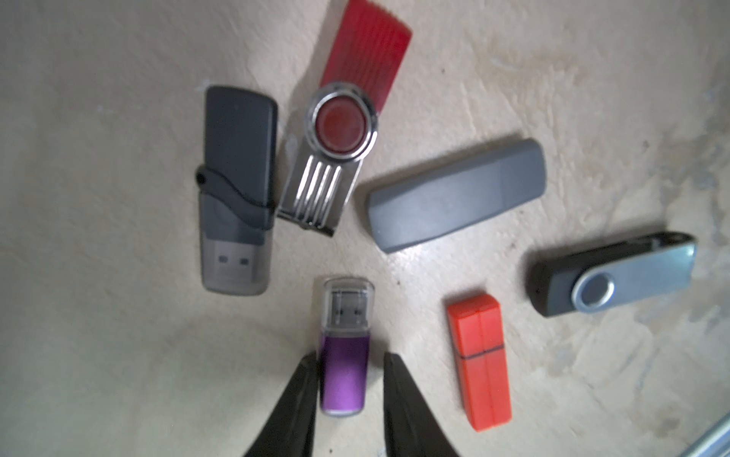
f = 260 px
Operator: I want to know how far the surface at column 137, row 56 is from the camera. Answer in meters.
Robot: Maybe 0.063 m.
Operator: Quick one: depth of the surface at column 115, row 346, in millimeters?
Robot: About 84 mm from the camera.
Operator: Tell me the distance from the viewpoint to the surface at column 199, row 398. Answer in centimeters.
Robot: Roughly 9.1 cm from the viewpoint.
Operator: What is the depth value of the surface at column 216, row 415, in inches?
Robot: The surface at column 216, row 415 sits about 3.7 in away.
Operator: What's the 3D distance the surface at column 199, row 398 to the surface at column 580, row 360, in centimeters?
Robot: About 14.9 cm.
